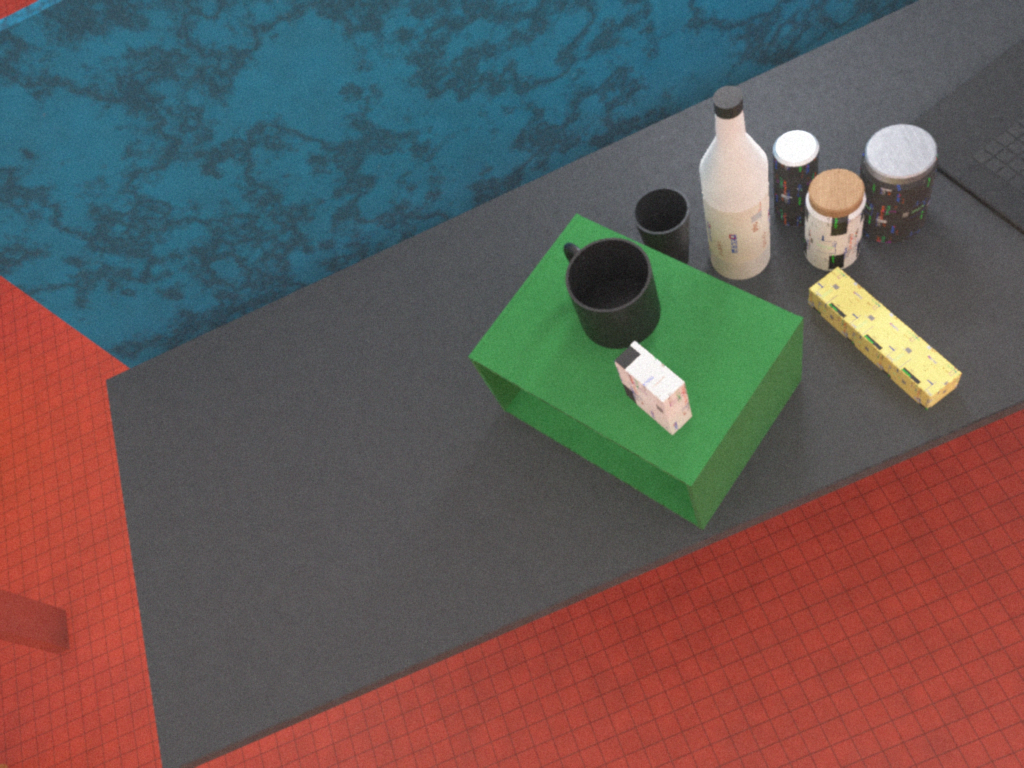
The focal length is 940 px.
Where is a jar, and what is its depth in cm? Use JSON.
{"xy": [834, 219], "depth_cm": 109.0}
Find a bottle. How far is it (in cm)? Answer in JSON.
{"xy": [735, 192], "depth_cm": 105.4}
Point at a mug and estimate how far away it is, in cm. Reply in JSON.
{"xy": [612, 286], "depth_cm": 107.6}
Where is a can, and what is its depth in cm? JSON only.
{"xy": [793, 175], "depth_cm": 113.2}
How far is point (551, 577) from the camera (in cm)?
111.3
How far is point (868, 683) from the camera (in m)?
1.819
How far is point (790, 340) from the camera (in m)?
1.004
